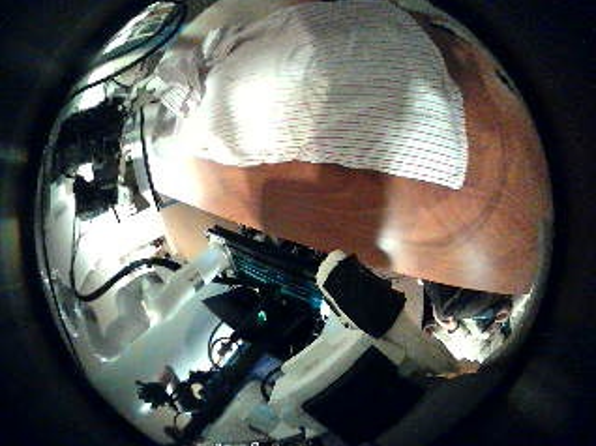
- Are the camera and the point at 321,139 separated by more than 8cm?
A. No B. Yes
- B
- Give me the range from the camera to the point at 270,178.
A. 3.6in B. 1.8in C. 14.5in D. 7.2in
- D
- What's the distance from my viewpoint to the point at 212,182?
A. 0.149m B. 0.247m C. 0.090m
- B
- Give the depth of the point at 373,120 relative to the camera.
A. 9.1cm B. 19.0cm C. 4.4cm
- A
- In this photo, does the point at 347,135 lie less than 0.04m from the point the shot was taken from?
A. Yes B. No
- B
